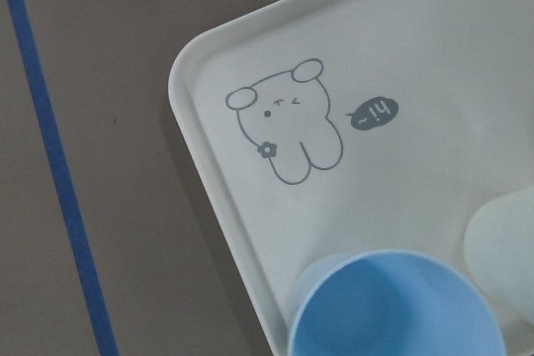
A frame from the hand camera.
**Tell me the distance from the camera to the rabbit drawing. Use cm.**
26.2

**What distance separates the blue cup located at (397,312) from the rabbit drawing located at (286,121)? Use cm.**
11.5

**Set the gripper width for the rabbit drawing: how wide is it? Use cm.**
4.9

